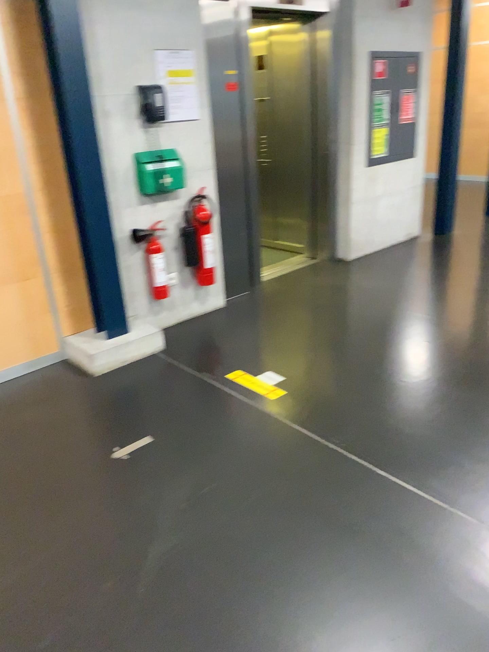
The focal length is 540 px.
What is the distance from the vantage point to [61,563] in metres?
1.91

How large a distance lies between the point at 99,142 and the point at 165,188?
55 cm

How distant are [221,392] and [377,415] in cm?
84

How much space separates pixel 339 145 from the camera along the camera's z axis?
189 inches

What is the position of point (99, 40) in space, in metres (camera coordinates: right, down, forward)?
(-0.82, -1.59, 3.09)

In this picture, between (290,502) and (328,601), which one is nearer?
(328,601)

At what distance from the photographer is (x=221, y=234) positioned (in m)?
4.20

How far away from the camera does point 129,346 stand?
3.41 meters

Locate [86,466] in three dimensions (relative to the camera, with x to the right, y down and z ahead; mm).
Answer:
(-704, 661, 2426)

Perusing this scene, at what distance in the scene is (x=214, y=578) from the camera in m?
1.81

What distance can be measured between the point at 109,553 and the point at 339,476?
0.95 meters

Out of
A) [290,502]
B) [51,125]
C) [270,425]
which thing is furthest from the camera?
[51,125]

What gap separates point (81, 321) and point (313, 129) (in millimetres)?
2845

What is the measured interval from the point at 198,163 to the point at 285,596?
2930 mm

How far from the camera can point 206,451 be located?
8.13 feet

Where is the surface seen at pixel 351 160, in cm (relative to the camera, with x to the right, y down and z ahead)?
(98, -144, 490)

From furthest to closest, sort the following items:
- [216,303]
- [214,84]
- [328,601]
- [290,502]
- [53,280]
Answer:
1. [216,303]
2. [214,84]
3. [53,280]
4. [290,502]
5. [328,601]

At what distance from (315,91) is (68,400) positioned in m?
3.53

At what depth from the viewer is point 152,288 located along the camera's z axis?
3811mm

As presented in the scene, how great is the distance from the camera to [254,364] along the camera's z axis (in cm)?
326

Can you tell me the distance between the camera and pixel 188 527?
6.67 feet

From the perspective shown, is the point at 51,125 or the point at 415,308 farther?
the point at 415,308

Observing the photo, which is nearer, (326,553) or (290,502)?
(326,553)
